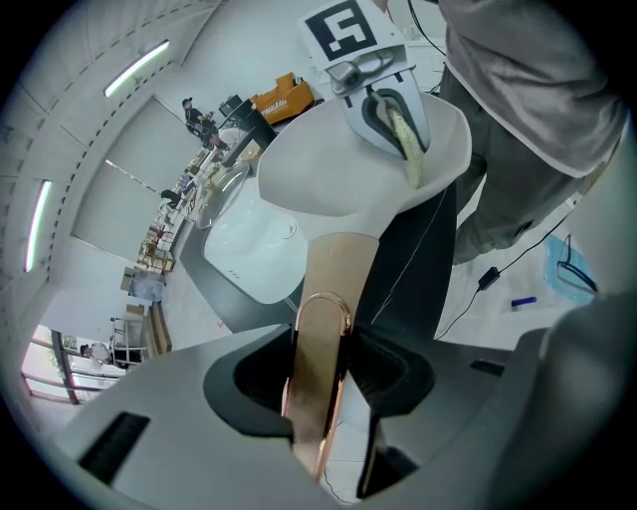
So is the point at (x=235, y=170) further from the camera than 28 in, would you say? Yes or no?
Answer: No.
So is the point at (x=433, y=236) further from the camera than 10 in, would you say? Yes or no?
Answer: No.
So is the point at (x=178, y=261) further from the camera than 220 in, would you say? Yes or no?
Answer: No.
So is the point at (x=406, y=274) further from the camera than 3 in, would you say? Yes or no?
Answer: Yes.
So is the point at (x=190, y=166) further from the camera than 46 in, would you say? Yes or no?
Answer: Yes.
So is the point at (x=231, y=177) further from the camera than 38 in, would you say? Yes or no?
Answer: No.
